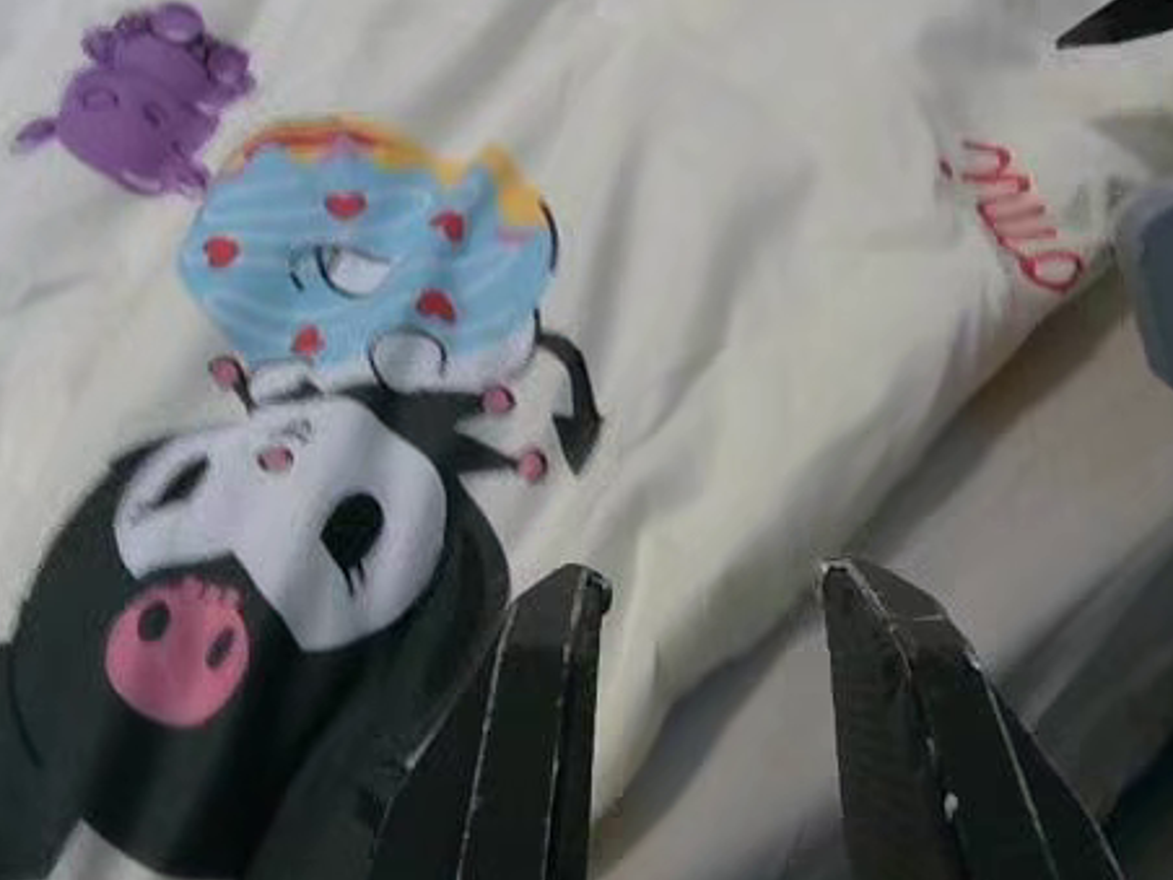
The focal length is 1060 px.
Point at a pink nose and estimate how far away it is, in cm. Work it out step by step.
Position in the image: (175, 652)
Edges: (156, 719), (199, 583)
Apparent size = √((199 − 156)² + (719 − 583)²) = 143 px
True size ≈ 3.8 cm
Distance = focal length × true size ÷ apparent size = 1060 × 3.8 ÷ 143 = 28.2 cm
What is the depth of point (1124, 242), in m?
0.23
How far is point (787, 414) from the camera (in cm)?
31.7
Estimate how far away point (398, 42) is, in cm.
43.1
